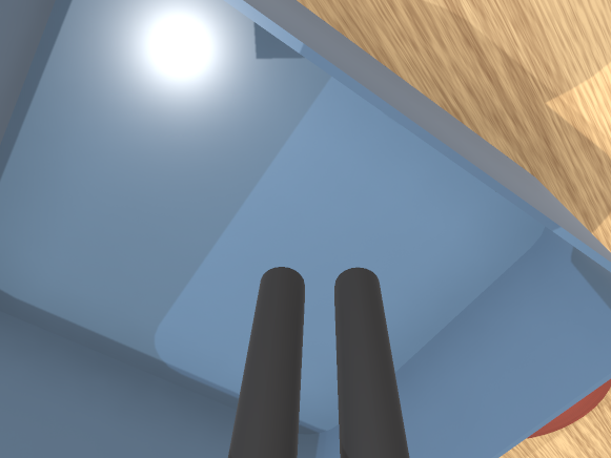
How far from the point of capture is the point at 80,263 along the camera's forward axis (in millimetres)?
230

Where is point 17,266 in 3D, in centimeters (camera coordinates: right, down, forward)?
(-13.7, 1.8, 23.1)

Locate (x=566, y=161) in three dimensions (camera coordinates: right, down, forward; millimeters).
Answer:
(114, -30, 208)

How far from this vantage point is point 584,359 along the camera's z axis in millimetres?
177

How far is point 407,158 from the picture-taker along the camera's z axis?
20.4 centimetres

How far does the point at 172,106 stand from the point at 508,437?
0.609 ft

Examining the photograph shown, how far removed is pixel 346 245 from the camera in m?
0.226

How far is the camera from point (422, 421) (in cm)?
23.3

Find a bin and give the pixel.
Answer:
(174,211)

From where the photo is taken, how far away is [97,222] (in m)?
0.218

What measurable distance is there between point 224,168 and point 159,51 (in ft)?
0.171

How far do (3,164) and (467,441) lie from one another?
22.9 centimetres

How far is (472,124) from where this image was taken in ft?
0.654

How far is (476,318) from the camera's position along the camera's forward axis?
0.236 m
